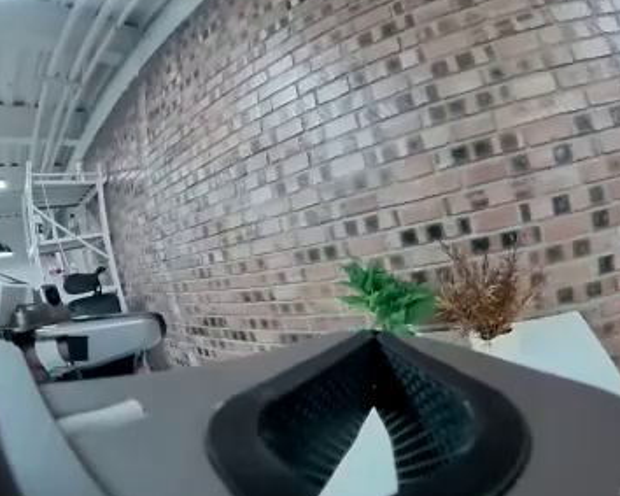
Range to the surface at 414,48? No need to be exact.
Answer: 0.55 m.
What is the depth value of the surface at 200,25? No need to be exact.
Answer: 1.05 m.
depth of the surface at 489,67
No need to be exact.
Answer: 0.46 m.
